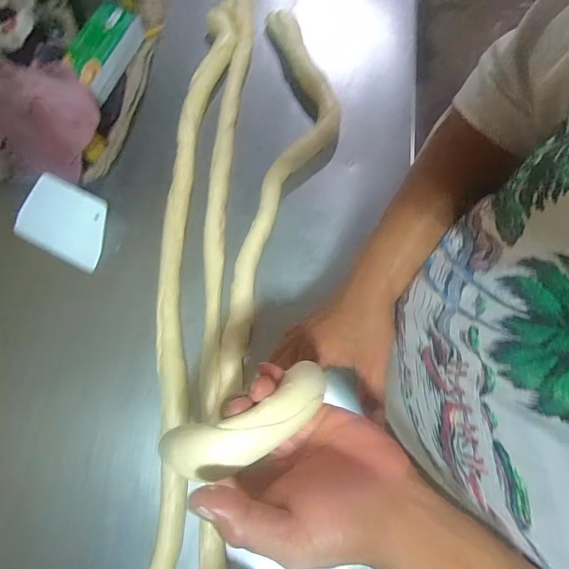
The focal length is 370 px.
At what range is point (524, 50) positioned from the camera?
0.283 m

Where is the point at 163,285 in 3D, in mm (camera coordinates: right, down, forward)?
(-177, 1, 547)

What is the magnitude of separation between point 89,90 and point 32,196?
0.189m

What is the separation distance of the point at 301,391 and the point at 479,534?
133mm

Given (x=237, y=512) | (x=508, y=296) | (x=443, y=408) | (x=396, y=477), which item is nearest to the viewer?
(x=237, y=512)

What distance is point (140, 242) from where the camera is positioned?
1.977ft

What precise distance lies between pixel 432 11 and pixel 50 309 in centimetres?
207.1

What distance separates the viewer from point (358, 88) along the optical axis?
663mm

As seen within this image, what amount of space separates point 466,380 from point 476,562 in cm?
10.3

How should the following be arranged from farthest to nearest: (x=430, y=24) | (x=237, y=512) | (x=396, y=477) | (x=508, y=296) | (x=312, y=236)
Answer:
(x=430, y=24) → (x=312, y=236) → (x=508, y=296) → (x=396, y=477) → (x=237, y=512)

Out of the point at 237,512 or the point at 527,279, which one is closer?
the point at 237,512

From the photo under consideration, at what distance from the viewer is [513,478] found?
0.707 ft

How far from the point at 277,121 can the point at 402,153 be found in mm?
229

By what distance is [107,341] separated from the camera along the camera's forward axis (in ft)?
1.994

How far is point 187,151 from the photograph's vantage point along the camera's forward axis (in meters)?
0.613

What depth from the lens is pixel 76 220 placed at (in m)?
0.572

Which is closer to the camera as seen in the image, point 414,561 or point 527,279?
point 414,561

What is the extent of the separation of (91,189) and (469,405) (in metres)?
0.593

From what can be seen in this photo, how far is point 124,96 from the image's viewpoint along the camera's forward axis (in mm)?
633

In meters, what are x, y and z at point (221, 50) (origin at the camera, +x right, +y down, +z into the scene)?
(-0.107, -0.395, 0.630)

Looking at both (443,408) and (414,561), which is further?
(443,408)

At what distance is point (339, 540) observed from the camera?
7.38 inches

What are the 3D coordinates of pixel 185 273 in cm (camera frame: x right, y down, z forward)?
(-15.7, -1.8, 58.8)
